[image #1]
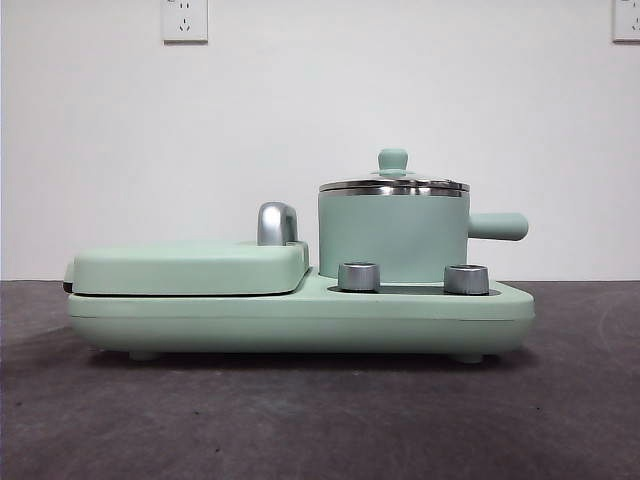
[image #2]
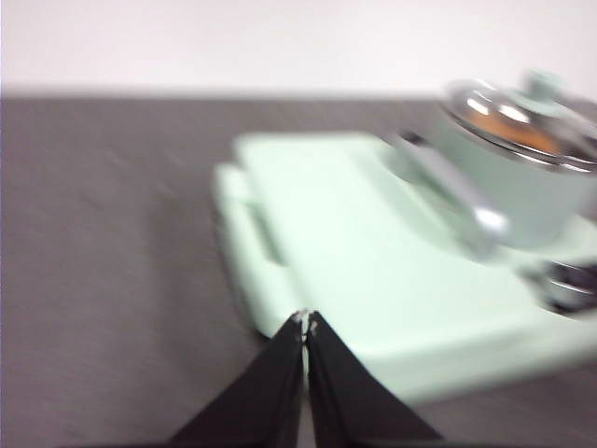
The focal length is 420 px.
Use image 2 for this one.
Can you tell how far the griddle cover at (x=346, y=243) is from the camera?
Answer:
approximately 30.3 cm
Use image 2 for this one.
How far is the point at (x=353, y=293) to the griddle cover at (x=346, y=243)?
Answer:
approximately 4.7 cm
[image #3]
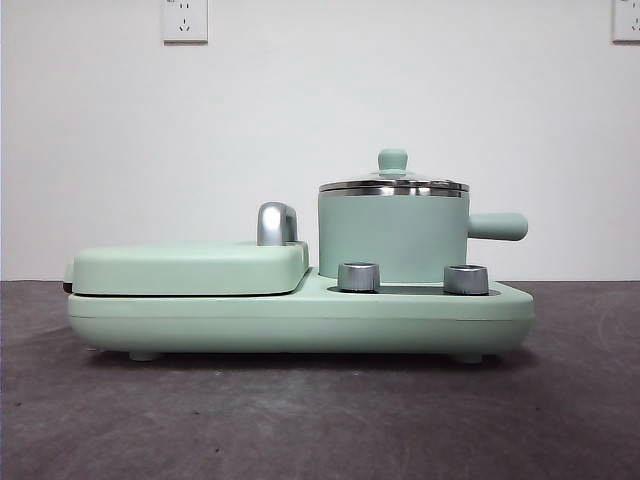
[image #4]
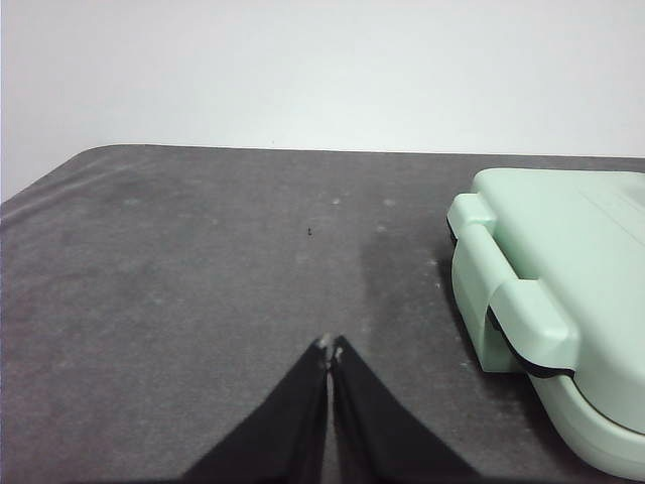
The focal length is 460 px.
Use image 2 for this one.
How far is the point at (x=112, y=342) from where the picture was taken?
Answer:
approximately 31.3 cm
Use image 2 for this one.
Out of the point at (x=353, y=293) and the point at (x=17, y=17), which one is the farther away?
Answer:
the point at (x=17, y=17)
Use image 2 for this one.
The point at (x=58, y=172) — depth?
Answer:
approximately 44.8 cm
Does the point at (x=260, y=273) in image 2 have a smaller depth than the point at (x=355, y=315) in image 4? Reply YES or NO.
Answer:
YES
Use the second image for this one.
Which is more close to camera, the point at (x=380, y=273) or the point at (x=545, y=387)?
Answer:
the point at (x=380, y=273)
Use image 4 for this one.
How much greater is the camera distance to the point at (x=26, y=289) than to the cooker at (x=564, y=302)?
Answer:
approximately 13.4 cm
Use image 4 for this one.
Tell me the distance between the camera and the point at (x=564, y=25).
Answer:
approximately 63.6 cm
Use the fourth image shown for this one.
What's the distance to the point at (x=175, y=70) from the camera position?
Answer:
approximately 66.1 cm
